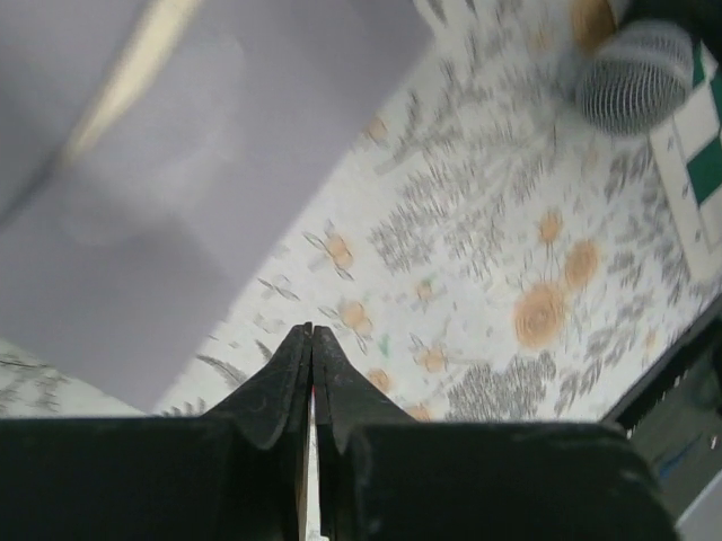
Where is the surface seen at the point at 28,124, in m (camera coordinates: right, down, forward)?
(-0.123, -0.054, 0.168)

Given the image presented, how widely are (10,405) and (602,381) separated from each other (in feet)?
1.143

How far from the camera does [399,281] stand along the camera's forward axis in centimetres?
25.5

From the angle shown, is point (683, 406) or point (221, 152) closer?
point (221, 152)

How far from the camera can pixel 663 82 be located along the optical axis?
24.1 centimetres

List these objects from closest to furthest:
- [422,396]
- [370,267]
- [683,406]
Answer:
[370,267]
[422,396]
[683,406]

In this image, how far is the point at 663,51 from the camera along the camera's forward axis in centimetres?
24.2

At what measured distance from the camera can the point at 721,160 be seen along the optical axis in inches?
13.78

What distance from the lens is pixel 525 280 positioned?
294 mm

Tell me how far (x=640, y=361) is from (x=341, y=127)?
27.9 centimetres

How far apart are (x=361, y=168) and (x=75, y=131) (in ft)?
0.403

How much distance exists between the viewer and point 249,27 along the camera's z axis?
0.197 metres

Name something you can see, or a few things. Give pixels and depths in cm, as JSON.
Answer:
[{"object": "thin cream strip", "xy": [134, 73], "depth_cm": 18.1}]

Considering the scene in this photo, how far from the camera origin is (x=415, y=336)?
10.50 inches

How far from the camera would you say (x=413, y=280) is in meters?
0.259

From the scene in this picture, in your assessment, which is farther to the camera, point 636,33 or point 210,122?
point 636,33

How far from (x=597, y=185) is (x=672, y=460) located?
244mm

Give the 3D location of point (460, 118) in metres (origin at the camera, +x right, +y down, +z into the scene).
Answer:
(0.050, -0.077, 0.252)
